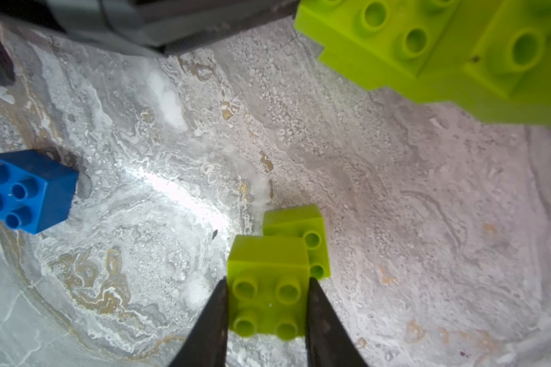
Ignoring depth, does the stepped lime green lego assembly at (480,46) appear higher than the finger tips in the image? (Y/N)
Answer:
Y
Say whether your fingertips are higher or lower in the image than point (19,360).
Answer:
higher
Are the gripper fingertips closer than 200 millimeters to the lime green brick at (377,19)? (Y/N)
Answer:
Y
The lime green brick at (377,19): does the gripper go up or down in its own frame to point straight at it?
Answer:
up
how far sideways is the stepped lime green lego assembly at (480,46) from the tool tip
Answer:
5.7 centimeters right
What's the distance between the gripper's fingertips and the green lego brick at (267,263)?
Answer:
1.9 centimeters
